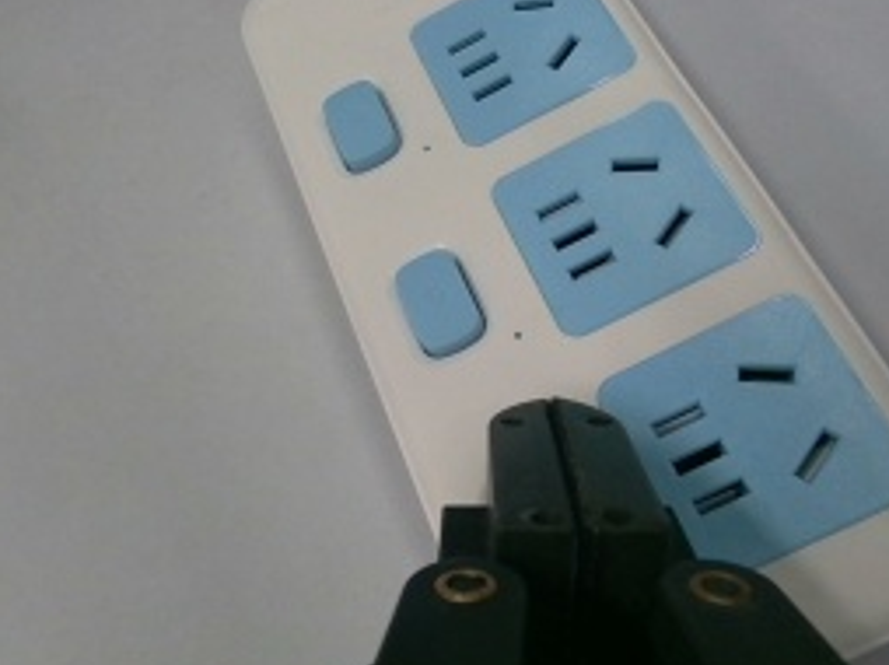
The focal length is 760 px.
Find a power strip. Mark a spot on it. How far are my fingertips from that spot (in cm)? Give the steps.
Where the fingertips would meet: pixel (531, 450), depth ≈ 11.2 cm
Power strip: pixel (568, 257), depth ≈ 12.4 cm
Ahead = object depth - fingertip depth = 12.4 - 11.2 = 1.2 cm
Right of the fingertips ≈ 0.7 cm
Down from the fingertips ≈ -3.1 cm
Straight-line distance = sqrt(ahead^2 + right^2 + down^2) = sqrt(1.2^2 + 0.7^2 + (-3.1)^2) = 3.4 cm
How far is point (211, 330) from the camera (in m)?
0.17
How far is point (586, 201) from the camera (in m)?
0.13
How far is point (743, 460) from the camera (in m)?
0.11
